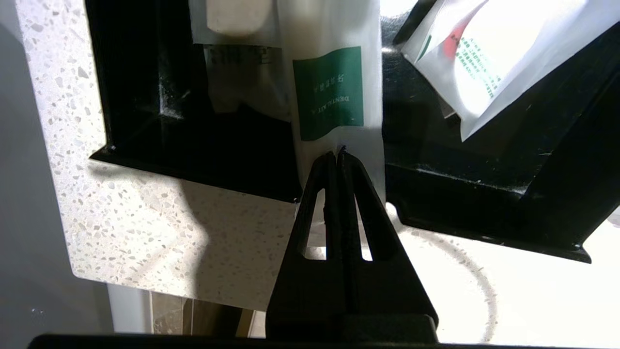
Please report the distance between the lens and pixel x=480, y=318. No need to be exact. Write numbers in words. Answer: twenty-three centimetres
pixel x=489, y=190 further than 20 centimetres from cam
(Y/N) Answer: N
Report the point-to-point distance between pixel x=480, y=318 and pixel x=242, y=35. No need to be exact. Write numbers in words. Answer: twenty-four centimetres
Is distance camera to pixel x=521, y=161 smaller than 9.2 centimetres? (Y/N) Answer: N
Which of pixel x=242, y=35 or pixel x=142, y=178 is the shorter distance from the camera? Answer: pixel x=242, y=35
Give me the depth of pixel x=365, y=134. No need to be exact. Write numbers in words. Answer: thirteen centimetres
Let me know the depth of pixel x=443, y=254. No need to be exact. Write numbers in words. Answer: twenty centimetres
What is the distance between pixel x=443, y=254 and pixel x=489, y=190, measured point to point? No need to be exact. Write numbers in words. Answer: six centimetres
